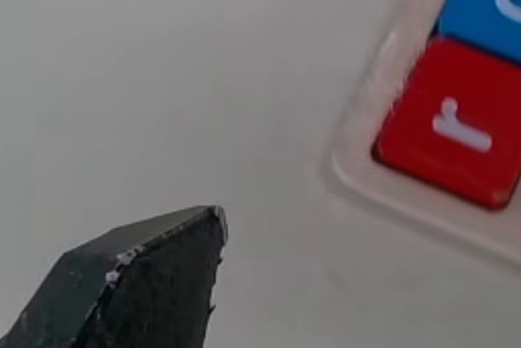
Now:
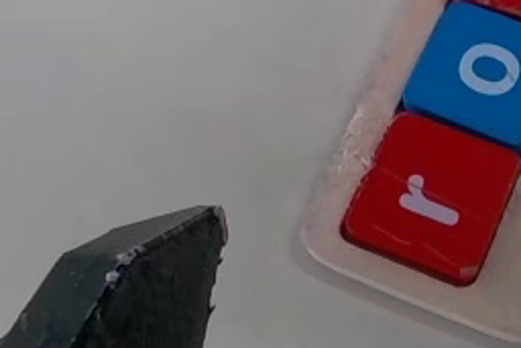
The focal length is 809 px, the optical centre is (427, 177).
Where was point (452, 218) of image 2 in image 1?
[485, 144]
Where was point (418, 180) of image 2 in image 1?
[451, 104]
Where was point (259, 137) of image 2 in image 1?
[288, 60]
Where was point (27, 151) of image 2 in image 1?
[50, 67]
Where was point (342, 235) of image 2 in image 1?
[374, 156]
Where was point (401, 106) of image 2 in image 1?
[436, 31]
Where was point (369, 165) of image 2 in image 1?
[402, 88]
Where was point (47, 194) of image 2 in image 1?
[71, 110]
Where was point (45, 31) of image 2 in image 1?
out of view
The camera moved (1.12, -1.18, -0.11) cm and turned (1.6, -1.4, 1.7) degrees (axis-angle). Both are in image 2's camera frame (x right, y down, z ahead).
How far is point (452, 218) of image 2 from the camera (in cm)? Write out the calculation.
Match in image 1: (485, 144)
Lens distortion: small
Corrected for the turn = (485, 144) rotated by (-1.6, 1.4, -1.7) degrees = (504, 165)
Disparity in y = 165 - 218 = -53 px
Pixels from centre = 165 - 177 = -12 px
Depth = (focal length × move down - pixels from centre × move ahead) / disparity = (809 × (-1.18) - (-12) × (-0.11)) / (-53) = (-954.62 - 1.32) / (-53) = -955.94 / (-53) = 18.0 cm
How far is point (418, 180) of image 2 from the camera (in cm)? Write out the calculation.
Match in image 1: (451, 104)
Lens distortion: small
Corrected for the turn = (451, 104) rotated by (-1.6, 1.4, -1.7) degrees = (469, 126)
Disparity in y = 126 - 180 = -54 px
Pixels from centre = 126 - 177 = -51 px
Depth = (focal length × move down - pixels from centre × move ahead) / disparity = (809 × (-1.18) - (-51) × (-0.11)) / (-54) = (-954.62 - 5.61) / (-54) = -960.23 / (-54) = 17.8 cm
